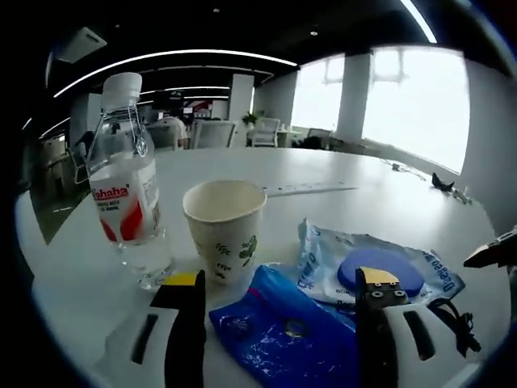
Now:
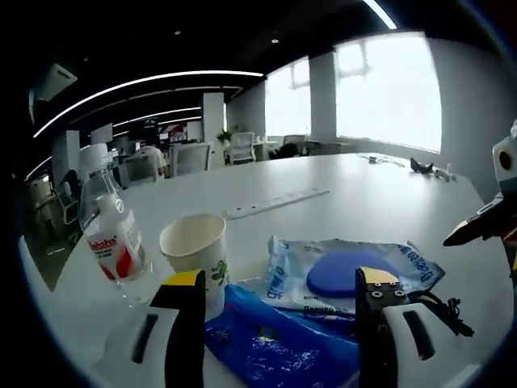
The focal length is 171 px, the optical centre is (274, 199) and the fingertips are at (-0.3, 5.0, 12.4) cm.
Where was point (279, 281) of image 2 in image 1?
[310, 269]
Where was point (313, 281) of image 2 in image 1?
[345, 275]
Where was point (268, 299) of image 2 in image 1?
[300, 288]
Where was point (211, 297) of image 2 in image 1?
[233, 279]
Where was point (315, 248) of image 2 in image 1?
[346, 240]
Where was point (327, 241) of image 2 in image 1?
[358, 235]
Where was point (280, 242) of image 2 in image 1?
[312, 228]
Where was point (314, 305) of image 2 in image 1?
[347, 300]
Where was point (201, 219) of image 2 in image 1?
[236, 185]
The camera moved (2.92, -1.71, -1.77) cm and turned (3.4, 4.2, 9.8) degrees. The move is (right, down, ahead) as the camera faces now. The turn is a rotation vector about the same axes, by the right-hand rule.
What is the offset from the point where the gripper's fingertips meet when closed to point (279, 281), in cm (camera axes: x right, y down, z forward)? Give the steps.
In image 1: (310, 269)
Lens distortion: too large to triangulate
Depth ≈ 16.7 cm
Right of the camera ≈ 0.5 cm
Down from the camera ≈ 8.7 cm
Offset = (right, down, depth) - fingertips = (0.5, 8.7, 16.7) - (-0.3, 5.0, 12.4) = (0.8, 3.7, 4.3) cm
Would closing now pinch that exact spot? no
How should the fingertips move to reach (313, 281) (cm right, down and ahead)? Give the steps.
In image 1: (345, 275)
Lens distortion: too large to triangulate
Depth ≈ 16.3 cm
Right of the camera ≈ 4.0 cm
Down from the camera ≈ 8.7 cm
Offset = (right, down, depth) - fingertips = (4.0, 8.7, 16.3) - (-0.3, 5.0, 12.4) = (4.3, 3.7, 3.9) cm
Would closing now pinch that exact spot? no
